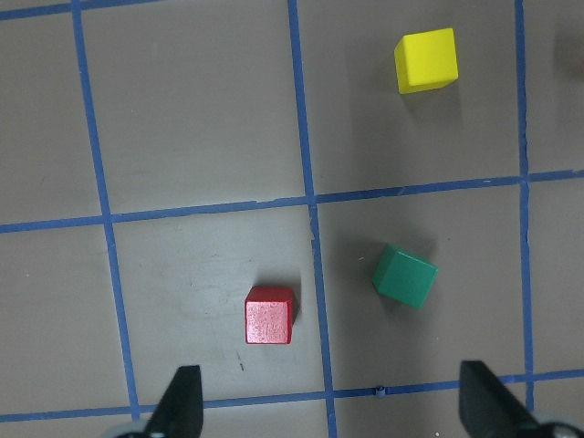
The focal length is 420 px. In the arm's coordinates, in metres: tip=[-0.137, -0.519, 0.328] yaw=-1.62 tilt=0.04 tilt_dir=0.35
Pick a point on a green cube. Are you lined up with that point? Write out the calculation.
Green cube: at (404, 277)
Going straight down, the gripper lands at: (312, 249)
Gap right in the image: about 0.095 m
Gap up in the image: about -0.024 m
Image right, in the arm's axes = (cos(yaw), sin(yaw)) = (cos(-1.62), sin(-1.62)) = (-0.049, -0.999)
Image up, in the arm's axes = (-sin(yaw), cos(yaw)) = (0.999, -0.049)
Move = gap right * image right + gap up * image up = 0.095 * (-0.049, -0.999) + (-0.024) * (0.999, -0.049) = (-0.029, -0.094) m
Goal = tip + move = (-0.137, -0.519) + (-0.029, -0.094) = (-0.166, -0.613) m
Distance to move = sqrt((-0.029)^2 + (-0.094)^2) = 0.098 m
Lined up (within 0.02 m)? 0.098 >= 0.02, so no
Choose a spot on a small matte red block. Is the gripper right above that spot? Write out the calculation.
Small matte red block: at (268, 305)
Going straight down, the gripper lands at: (312, 249)
Gap right in the image: about -0.047 m
Gap up in the image: about -0.052 m
Image right, in the arm's axes = (cos(yaw), sin(yaw)) = (cos(-1.62), sin(-1.62)) = (-0.049, -0.999)
Image up, in the arm's axes = (-sin(yaw), cos(yaw)) = (0.999, -0.049)
Move = gap right * image right + gap up * image up = -0.047 * (-0.049, -0.999) + (-0.052) * (0.999, -0.049) = (-0.050, 0.050) m
Goal = tip + move = (-0.137, -0.519) + (-0.050, 0.050) = (-0.187, -0.469) m
Distance to move = sqrt((-0.050)^2 + 0.050^2) = 0.071 m
Lined up (within 0.02 m)? 0.071 >= 0.02, so no
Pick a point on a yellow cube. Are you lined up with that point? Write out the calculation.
Yellow cube: at (426, 66)
Going straight down, the gripper lands at: (312, 249)
Gap right in the image: about 0.115 m
Gap up in the image: about 0.189 m
Image right, in the arm's axes = (cos(yaw), sin(yaw)) = (cos(-1.62), sin(-1.62)) = (-0.049, -0.999)
Image up, in the arm's axes = (-sin(yaw), cos(yaw)) = (0.999, -0.049)
Move = gap right * image right + gap up * image up = 0.115 * (-0.049, -0.999) + 0.189 * (0.999, -0.049) = (0.183, -0.124) m
Goal = tip + move = (-0.137, -0.519) + (0.183, -0.124) = (0.046, -0.643) m
Distance to move = sqrt(0.183^2 + (-0.124)^2) = 0.221 m
Lined up (within 0.02 m)? 0.221 >= 0.02, so no
